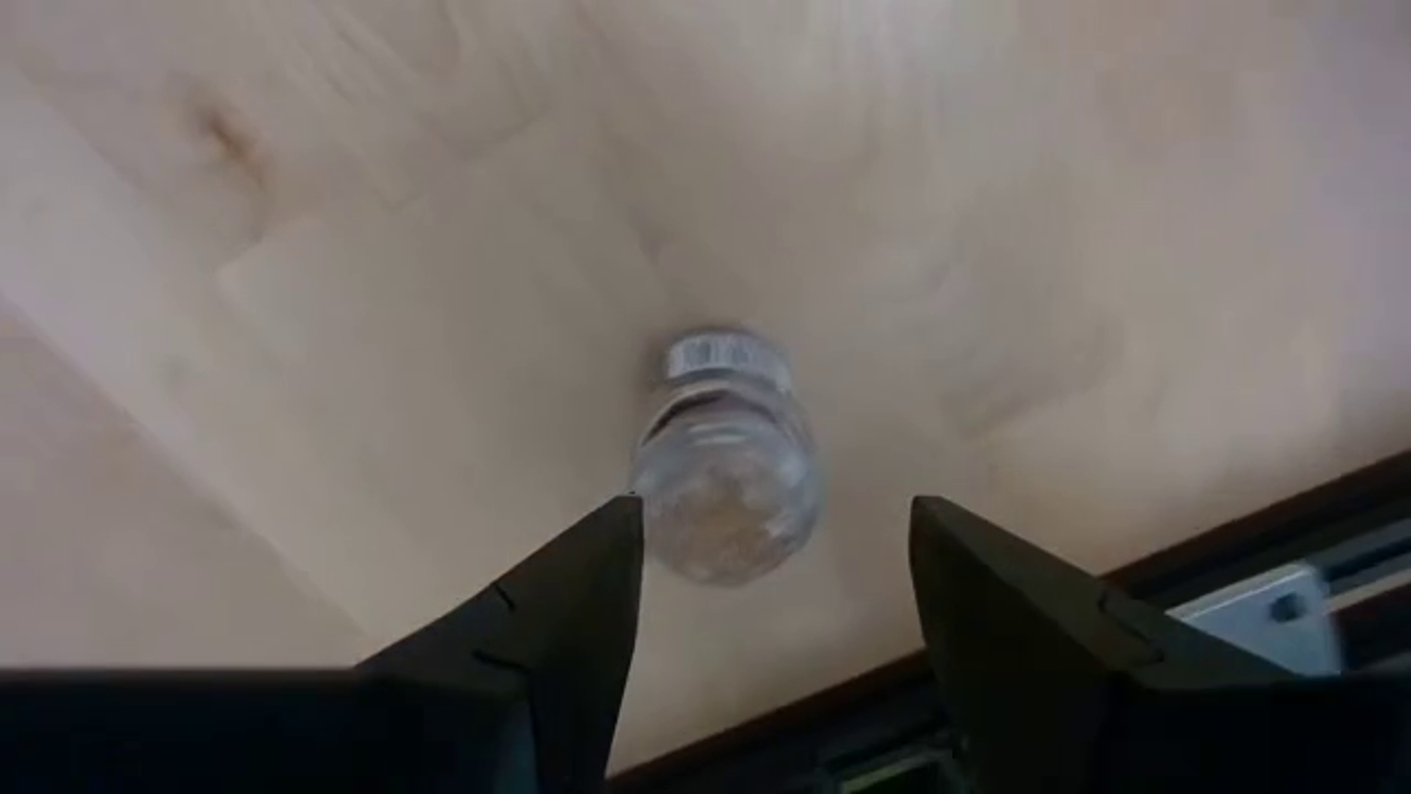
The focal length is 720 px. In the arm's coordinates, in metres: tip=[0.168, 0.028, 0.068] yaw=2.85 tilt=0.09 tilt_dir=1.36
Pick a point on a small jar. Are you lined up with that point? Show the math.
Small jar: at (728, 481)
Spot straight below the gripper: (762, 424)
Offset right in the image ≈ -0.007 m
Offset up in the image ≈ -0.008 m
Image right, in the arm's axes = (cos(yaw), sin(yaw)) = (cos(2.85), sin(2.85)) = (-0.958, 0.287)
Image up, in the arm's axes = (-sin(yaw), cos(yaw)) = (-0.287, -0.958)
Move = offset right × image right + offset up × image up = -0.007 × (-0.958, 0.287) + (-0.008) × (-0.287, -0.958) = (0.009, 0.006) m
Goal = tip + move = (0.168, 0.028) + (0.009, 0.006) = (0.177, 0.034) m
Distance to move = √(0.009² + 0.006²) = 0.011 m
Lined up (within 0.02 m)? 0.011 < 0.02, so yes
